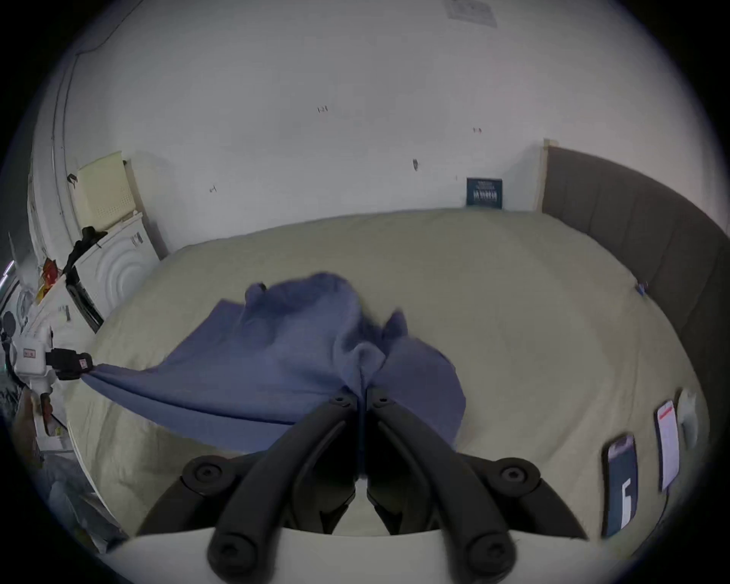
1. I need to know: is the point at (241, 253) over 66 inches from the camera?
no
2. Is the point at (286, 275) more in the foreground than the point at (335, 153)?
yes
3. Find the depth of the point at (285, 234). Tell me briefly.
The point at (285, 234) sits about 30.8 inches away.
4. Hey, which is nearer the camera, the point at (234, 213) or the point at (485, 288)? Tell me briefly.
The point at (485, 288) is closer to the camera.
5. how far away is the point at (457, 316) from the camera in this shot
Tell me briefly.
Estimated at 12.9 inches.
